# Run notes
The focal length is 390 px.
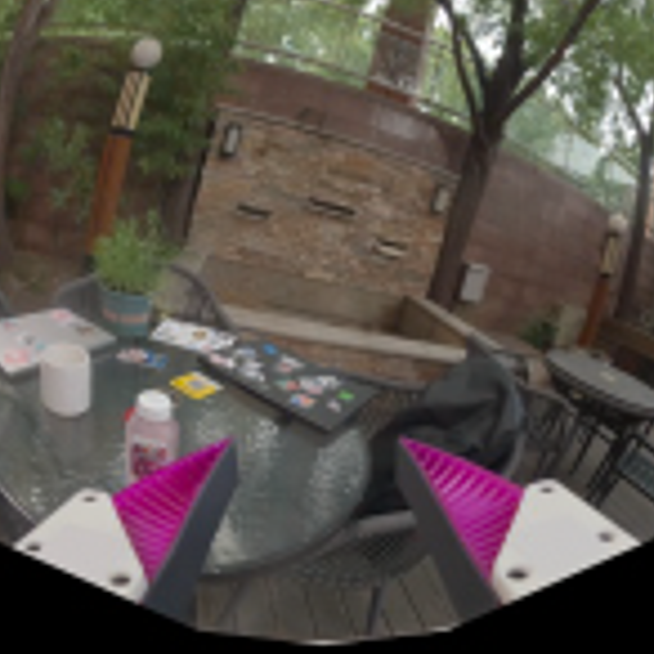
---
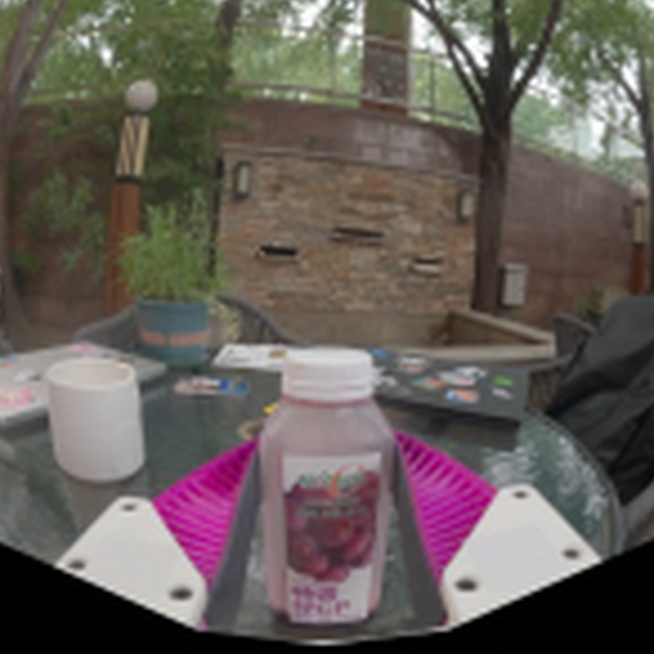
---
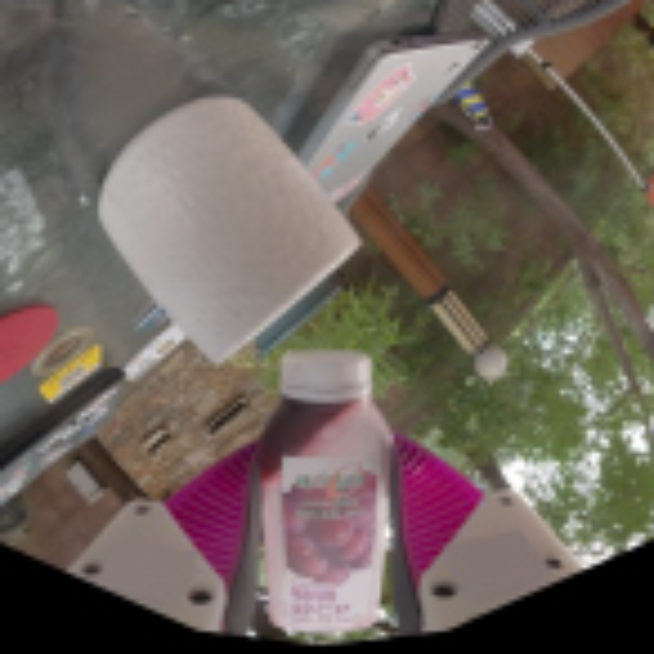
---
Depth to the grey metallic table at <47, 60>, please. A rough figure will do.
7 cm
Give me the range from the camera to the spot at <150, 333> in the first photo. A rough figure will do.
95 cm
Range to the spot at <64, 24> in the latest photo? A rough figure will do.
7 cm
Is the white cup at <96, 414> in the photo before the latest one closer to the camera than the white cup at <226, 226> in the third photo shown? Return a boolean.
false
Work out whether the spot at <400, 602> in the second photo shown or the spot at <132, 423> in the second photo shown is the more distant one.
the spot at <132, 423> in the second photo shown
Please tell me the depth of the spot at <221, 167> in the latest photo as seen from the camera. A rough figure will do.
15 cm
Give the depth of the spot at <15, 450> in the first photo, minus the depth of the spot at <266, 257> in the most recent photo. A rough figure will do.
25 cm
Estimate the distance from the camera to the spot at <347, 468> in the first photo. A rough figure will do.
66 cm
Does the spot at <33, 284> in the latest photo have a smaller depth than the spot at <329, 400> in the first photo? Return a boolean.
true
